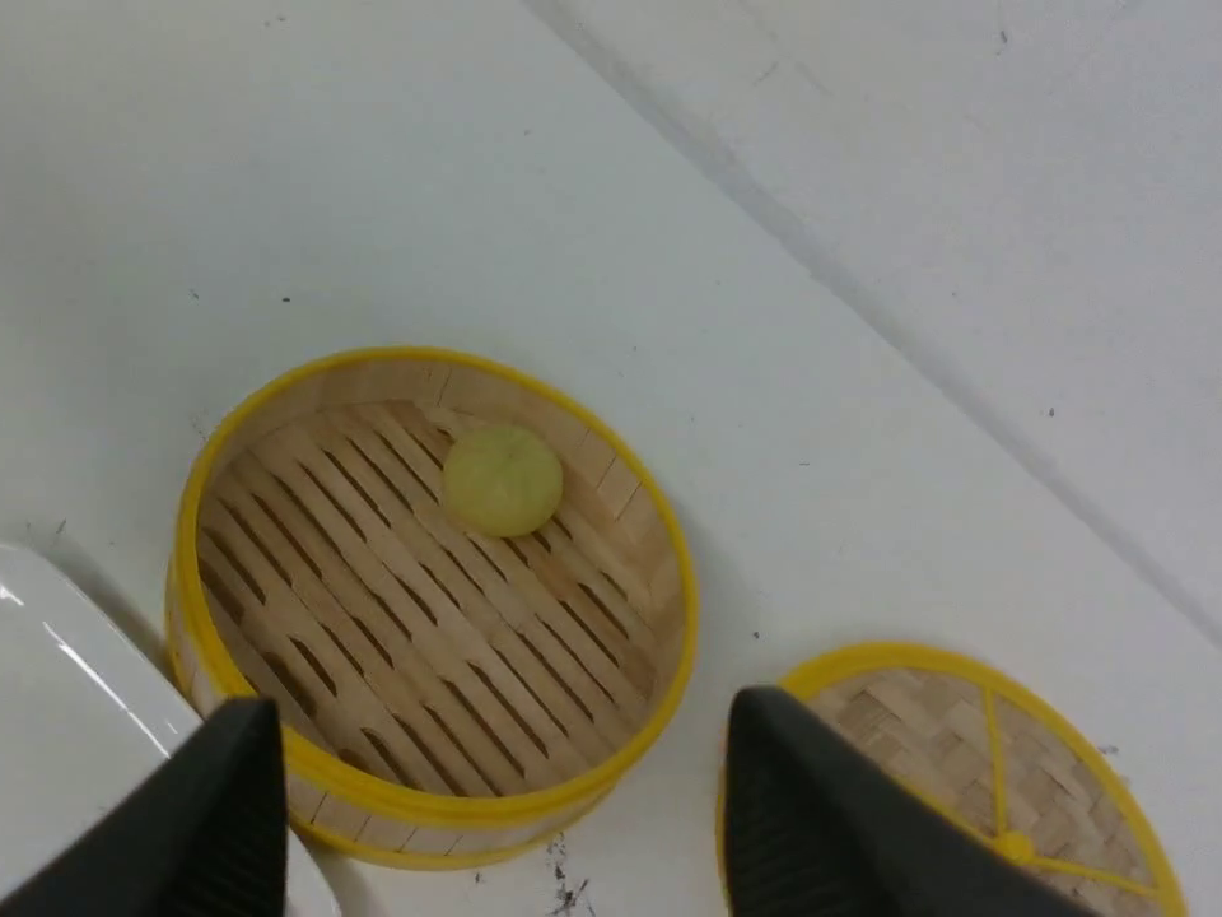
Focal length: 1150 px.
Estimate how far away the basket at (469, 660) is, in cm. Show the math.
True span ≈ 22.5 cm
Edge pixels: (258, 393), (597, 800)
Apparent span = √((597 − 258)² + (800 − 393)²) = 530 px
Distance = focal length × true span ÷ apparent span = 1150 × 22.5 ÷ 530 = 48.8 cm
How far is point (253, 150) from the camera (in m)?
0.695
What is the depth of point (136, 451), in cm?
55.0
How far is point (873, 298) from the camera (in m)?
0.749
